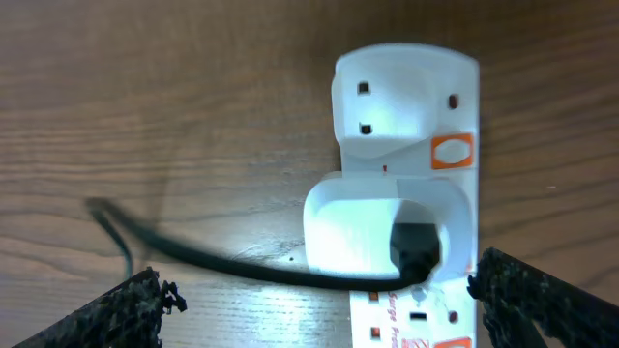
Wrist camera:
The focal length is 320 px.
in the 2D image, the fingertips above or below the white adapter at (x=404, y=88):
below
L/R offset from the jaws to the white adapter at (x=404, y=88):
right 0.044 m
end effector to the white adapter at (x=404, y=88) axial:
0.073 m
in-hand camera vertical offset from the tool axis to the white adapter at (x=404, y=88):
up 0.047 m
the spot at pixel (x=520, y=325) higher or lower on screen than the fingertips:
lower
